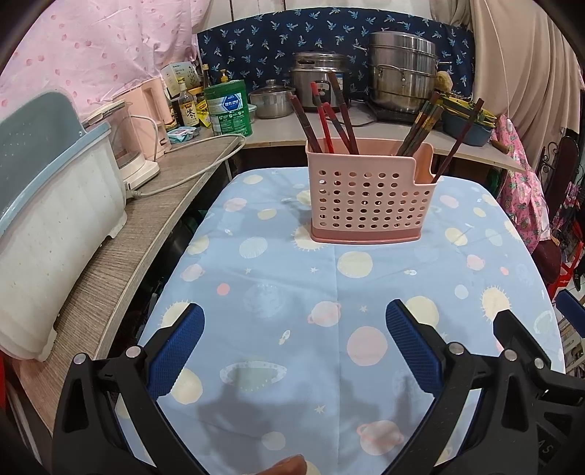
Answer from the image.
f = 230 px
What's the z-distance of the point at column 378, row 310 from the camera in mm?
256 mm
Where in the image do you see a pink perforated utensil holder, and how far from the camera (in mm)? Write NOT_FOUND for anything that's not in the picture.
column 369, row 194, 280 mm
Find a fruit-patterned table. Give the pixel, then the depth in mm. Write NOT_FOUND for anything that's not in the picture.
NOT_FOUND
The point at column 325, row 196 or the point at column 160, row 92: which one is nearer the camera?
the point at column 325, row 196
